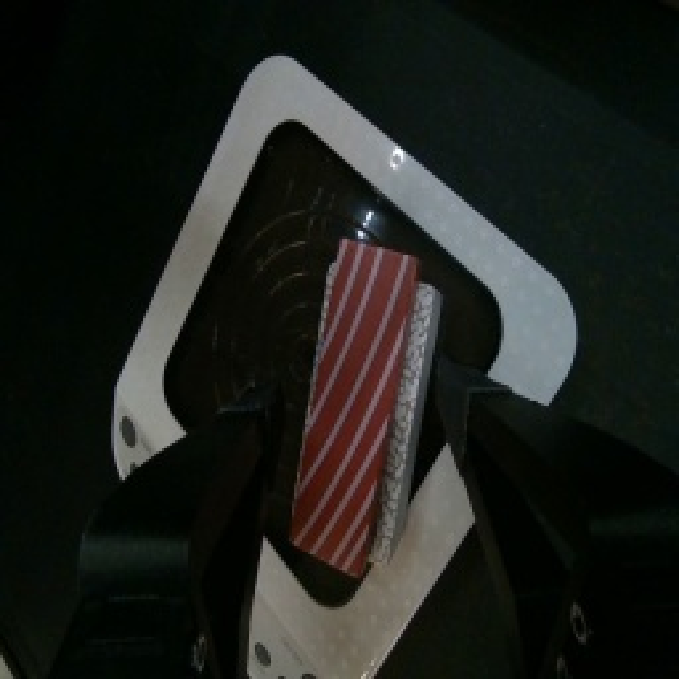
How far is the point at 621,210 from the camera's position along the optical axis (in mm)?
144

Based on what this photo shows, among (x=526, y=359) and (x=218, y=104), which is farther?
(x=218, y=104)

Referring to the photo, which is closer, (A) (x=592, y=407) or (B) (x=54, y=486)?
(A) (x=592, y=407)

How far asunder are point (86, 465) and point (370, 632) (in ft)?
0.59

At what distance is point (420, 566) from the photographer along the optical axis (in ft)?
0.50

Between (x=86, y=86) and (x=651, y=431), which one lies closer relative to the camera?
(x=651, y=431)

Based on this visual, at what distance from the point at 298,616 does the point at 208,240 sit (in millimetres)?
129

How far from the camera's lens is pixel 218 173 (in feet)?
0.62

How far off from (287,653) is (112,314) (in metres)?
0.16

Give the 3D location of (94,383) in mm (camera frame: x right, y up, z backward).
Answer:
(-142, -20, -237)

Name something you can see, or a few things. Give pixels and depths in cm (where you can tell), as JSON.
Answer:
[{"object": "salmon sushi", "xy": [367, 399]}, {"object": "white tray", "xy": [521, 308], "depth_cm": 14.2}]

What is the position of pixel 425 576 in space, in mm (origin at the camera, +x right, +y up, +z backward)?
(31, -66, -151)

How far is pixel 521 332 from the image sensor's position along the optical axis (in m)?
0.14

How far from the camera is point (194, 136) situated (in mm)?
213

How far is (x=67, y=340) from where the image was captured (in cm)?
24.6

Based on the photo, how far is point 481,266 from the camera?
147 millimetres

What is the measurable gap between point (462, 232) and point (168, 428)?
146 mm

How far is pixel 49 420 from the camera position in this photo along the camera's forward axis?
251mm
